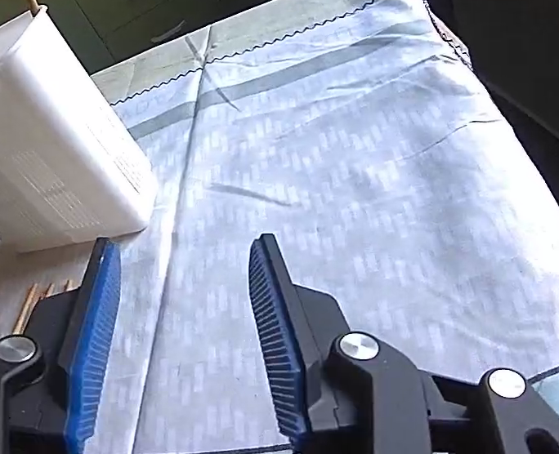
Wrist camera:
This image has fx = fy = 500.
Estimate the distance from the camera to point [529, 340]. Use inches. Round it. -> Close to 8 inches.
Point [162, 307] — depth in inches? Round it. -> 12 inches, roughly.
How much is the distance from point [529, 340] to point [357, 349] in inches? Round it. -> Roughly 6 inches in a straight line.
How far off is point [493, 402] from whoever took this picture in inches? Round it. -> 3 inches from the camera.
Give the depth of point [375, 411] relative to the camera. Use inches. Round it. -> It's about 3 inches away.
From where the camera stands, is point [30, 250] or point [357, 349] closer? -> Pretty sure it's point [357, 349].
What depth does the camera see point [361, 193] at in inches? Round it. -> 12 inches, roughly.
